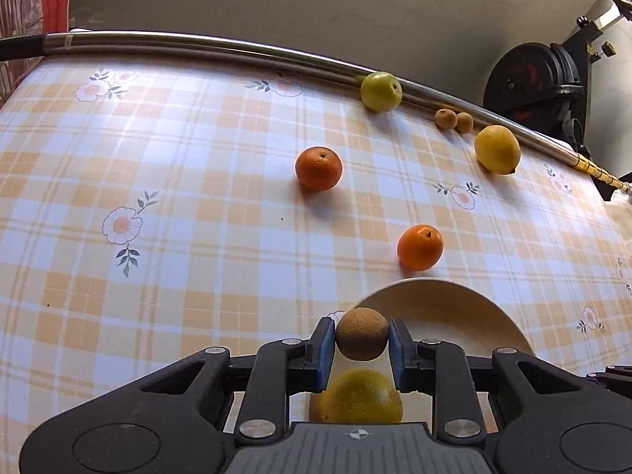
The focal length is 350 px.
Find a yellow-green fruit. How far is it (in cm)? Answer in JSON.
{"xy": [360, 397], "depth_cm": 16.6}
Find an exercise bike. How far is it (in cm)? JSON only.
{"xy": [537, 79], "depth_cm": 109.1}
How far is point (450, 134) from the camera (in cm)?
41.9
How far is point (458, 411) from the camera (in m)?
0.066
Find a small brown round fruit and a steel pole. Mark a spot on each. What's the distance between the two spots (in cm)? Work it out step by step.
Small brown round fruit: at (362, 333), depth ≈ 13.5 cm
Steel pole: at (203, 42), depth ≈ 30.9 cm
Difference across the image ≈ 31.2 cm
Depth difference = 30.9 - 13.5 = 17.4 cm
Distance = sqrt(difference across the image^2 + depth difference^2) = sqrt(31.2^2 + 17.4^2) = 35.7 cm
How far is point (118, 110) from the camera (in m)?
0.247
